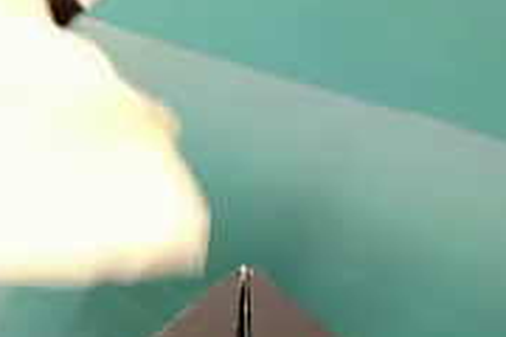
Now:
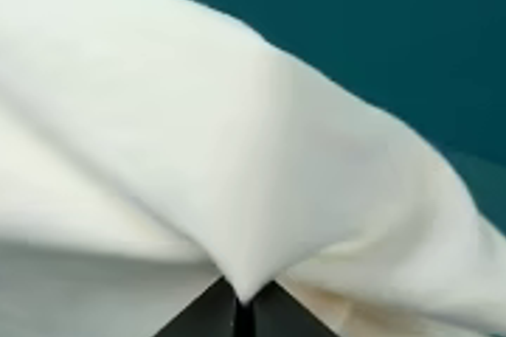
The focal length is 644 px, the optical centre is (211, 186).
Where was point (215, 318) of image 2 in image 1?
on the gripper
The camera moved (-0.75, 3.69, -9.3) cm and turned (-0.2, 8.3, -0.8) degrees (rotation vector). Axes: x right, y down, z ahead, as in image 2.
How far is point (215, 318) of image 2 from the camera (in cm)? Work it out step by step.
Same point in image 1: it moves with the camera, so can't triangulate
Depth by eye ≈ 13.2 cm
